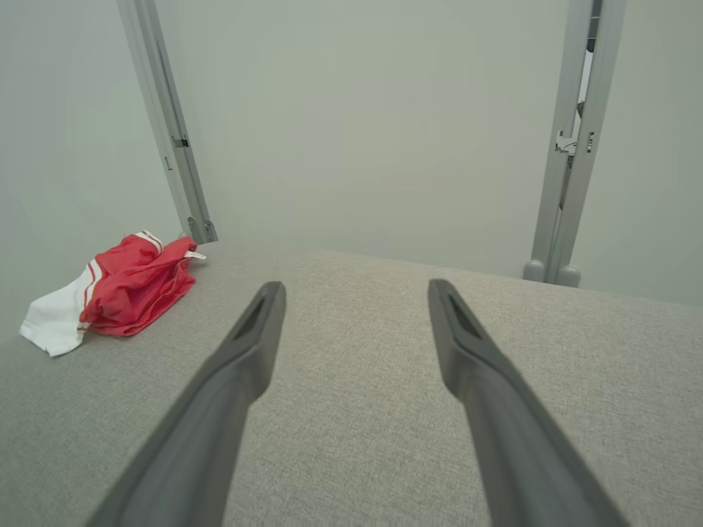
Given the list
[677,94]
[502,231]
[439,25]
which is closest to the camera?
[677,94]

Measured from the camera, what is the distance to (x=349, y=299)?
17.10 inches

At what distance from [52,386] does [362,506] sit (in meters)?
0.33

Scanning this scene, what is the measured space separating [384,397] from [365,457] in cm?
5.5

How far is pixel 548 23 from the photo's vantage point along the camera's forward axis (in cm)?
60.0

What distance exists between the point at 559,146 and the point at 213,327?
2.202ft

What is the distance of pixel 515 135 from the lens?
696mm

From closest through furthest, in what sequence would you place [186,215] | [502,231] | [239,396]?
1. [239,396]
2. [502,231]
3. [186,215]

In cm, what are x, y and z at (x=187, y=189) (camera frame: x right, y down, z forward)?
(-52.2, -23.6, 113.3)

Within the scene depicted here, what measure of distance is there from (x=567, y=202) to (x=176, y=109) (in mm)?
1034

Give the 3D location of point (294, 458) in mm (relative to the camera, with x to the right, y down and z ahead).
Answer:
(-41, 141, 258)

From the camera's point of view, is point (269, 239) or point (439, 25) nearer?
point (439, 25)

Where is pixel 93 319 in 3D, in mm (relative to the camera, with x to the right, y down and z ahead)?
(-290, 63, 393)

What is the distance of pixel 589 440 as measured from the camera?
9.88 inches

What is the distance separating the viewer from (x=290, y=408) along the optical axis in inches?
11.63

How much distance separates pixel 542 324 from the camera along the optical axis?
37.0 centimetres

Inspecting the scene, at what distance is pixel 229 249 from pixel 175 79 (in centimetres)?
69.1

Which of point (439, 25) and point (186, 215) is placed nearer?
point (439, 25)

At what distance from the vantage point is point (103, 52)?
784mm

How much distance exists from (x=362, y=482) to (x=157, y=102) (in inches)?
42.42

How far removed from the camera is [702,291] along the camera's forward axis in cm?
65.8

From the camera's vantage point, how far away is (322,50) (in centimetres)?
78.8
